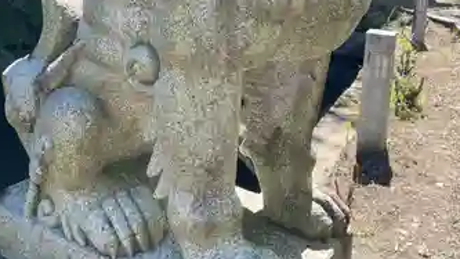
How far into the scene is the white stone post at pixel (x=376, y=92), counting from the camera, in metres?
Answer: 4.311 m or so.
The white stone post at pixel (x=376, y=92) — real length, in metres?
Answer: around 0.486 m
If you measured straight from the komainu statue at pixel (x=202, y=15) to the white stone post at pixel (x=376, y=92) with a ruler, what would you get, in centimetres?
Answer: Looks like 275.3 cm.
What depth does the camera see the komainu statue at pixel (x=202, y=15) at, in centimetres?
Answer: About 166.9 cm from the camera.
